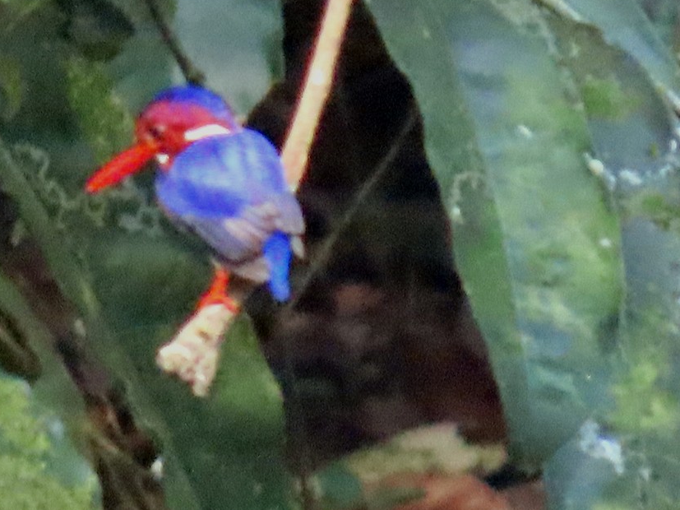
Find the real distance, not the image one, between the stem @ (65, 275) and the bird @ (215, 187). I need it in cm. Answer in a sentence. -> The bird @ (215, 187) lies at a distance from the stem @ (65, 275) of about 12.2 centimeters.
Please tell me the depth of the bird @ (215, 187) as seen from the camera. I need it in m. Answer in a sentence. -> Seen from the camera, the bird @ (215, 187) lies at a depth of 0.747 meters.
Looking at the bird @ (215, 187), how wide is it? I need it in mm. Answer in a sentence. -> The bird @ (215, 187) measures 45 millimeters across.
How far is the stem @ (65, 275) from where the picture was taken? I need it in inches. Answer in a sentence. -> Seen from the camera, the stem @ (65, 275) lies at a depth of 33.4 inches.
